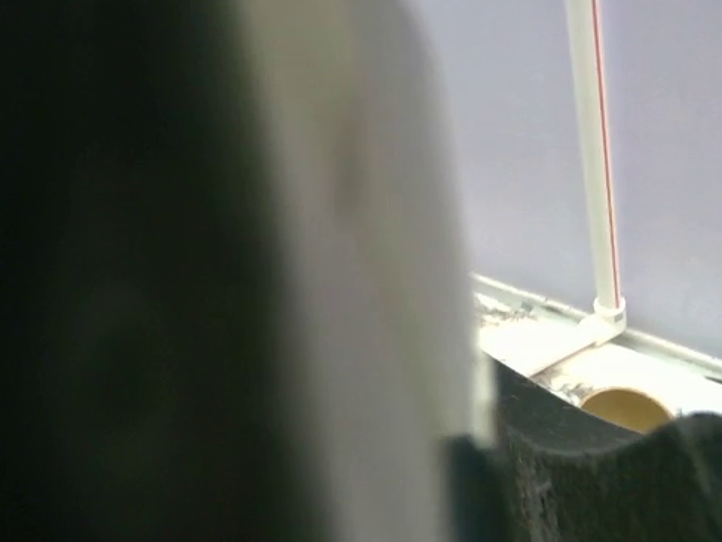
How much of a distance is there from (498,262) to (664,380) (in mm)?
246

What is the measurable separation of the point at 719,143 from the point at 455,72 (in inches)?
10.23

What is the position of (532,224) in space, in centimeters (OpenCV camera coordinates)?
(20.1, -5.4, 68.0)

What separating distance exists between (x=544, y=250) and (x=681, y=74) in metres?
0.287

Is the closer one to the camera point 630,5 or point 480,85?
point 630,5

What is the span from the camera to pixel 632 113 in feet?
1.606

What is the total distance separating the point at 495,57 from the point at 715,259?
0.918 ft

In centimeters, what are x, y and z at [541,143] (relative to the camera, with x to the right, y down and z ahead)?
(18.4, -13.0, 58.7)

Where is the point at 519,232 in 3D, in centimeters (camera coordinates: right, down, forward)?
(19.2, -4.7, 70.6)

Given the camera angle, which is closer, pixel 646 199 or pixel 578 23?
pixel 578 23

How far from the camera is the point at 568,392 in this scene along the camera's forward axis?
0.646 meters

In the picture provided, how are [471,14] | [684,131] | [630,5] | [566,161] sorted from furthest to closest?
[566,161], [471,14], [684,131], [630,5]

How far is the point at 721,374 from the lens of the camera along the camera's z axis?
60.8 cm

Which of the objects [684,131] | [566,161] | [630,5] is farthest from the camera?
[566,161]

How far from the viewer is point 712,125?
45.0 centimetres

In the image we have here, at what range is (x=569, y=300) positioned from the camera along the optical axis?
727 millimetres

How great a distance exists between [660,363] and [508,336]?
0.171 metres

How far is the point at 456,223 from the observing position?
77.8 cm

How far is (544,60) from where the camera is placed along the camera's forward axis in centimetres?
51.8

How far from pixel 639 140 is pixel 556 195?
128 mm

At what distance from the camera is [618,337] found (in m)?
0.677

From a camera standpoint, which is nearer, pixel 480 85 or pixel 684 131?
pixel 684 131

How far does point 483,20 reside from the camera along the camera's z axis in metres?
0.532
